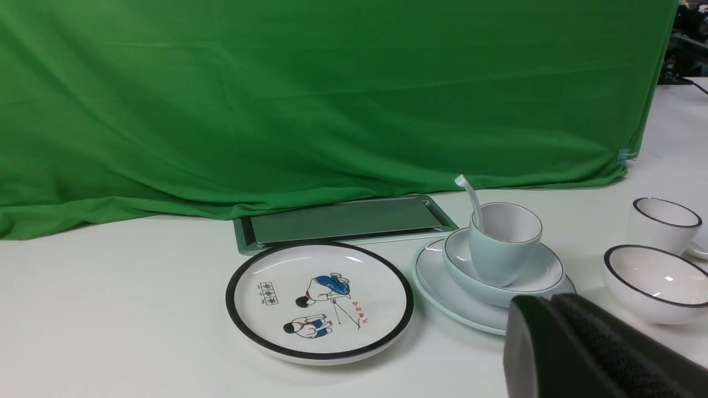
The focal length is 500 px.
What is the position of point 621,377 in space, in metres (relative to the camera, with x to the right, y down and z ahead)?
(0.046, 0.030, 0.086)

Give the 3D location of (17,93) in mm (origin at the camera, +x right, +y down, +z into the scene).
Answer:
(-381, -126, 565)

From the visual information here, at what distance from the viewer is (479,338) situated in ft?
1.639

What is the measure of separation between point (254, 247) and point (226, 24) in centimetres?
26.6

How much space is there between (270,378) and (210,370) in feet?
0.177

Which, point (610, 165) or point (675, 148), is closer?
point (610, 165)

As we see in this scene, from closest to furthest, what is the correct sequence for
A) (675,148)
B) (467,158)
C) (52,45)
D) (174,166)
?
(52,45)
(174,166)
(467,158)
(675,148)

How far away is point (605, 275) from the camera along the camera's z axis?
54.0 cm

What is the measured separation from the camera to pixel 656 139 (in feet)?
3.630

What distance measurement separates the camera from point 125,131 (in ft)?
2.010

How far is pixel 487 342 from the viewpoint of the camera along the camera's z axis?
1.626 feet

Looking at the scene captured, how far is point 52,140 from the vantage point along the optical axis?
23.59 inches

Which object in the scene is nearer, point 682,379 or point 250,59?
point 682,379

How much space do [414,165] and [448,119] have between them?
0.085 m

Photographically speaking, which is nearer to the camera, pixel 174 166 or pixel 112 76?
pixel 112 76

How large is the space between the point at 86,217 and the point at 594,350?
64.6cm

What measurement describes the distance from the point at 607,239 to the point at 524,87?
24.8 centimetres

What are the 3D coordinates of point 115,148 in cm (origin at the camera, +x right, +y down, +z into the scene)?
(-29.7, -7.0, 62.1)

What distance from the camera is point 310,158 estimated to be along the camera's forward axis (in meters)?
0.694

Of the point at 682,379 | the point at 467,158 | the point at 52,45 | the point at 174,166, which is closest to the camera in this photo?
the point at 682,379

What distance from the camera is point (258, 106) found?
2.100 feet

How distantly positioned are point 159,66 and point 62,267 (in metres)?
0.252

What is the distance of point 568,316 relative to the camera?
103 millimetres
